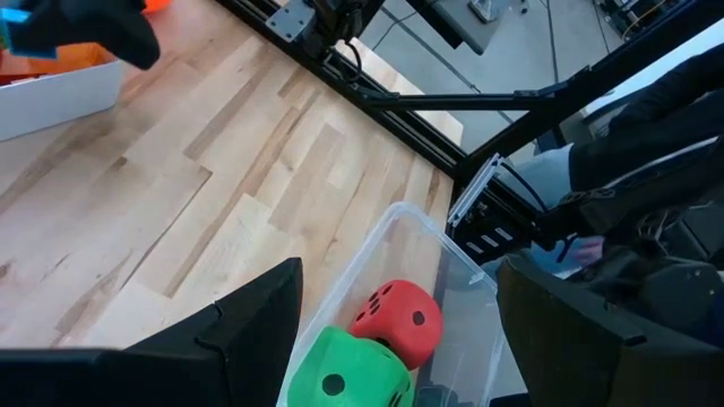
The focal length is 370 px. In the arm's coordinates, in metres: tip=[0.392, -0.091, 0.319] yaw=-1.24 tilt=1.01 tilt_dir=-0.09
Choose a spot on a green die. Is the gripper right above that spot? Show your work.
Green die: at (353, 374)
Spot straight below the gripper: (188, 376)
Offset right in the image ≈ 0.100 m
Offset up in the image ≈ -0.005 m
Image right, in the arm's axes = (cos(yaw), sin(yaw)) = (cos(-1.24), sin(-1.24)) = (0.325, -0.946)
Image up, in the arm's axes = (-sin(yaw), cos(yaw)) = (0.946, 0.325)
Move = offset right · image right + offset up · image up = 0.100 · (0.325, -0.946) + (-0.005) · (0.946, 0.325) = (0.028, -0.096) m
Goal = tip + move = (0.392, -0.091) + (0.028, -0.096) = (0.420, -0.187) m
Length of the move = √(0.028² + (-0.096)²) = 0.100 m
Lined up (within 0.02 m)? 0.100 ≥ 0.02, so no
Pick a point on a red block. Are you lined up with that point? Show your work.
Red block: at (398, 320)
Spot straight below the gripper: (188, 376)
Offset right in the image ≈ 0.194 m
Offset up in the image ≈ 0.062 m
Image right, in the arm's axes = (cos(yaw), sin(yaw)) = (cos(-1.24), sin(-1.24)) = (0.325, -0.946)
Image up, in the arm's axes = (-sin(yaw), cos(yaw)) = (0.946, 0.325)
Move = offset right · image right + offset up · image up = 0.194 · (0.325, -0.946) + 0.062 · (0.946, 0.325) = (0.122, -0.163) m
Goal = tip + move = (0.392, -0.091) + (0.122, -0.163) = (0.514, -0.254) m
Length of the move = √(0.122² + (-0.163)²) = 0.204 m
Lined up (within 0.02 m)? 0.204 ≥ 0.02, so no
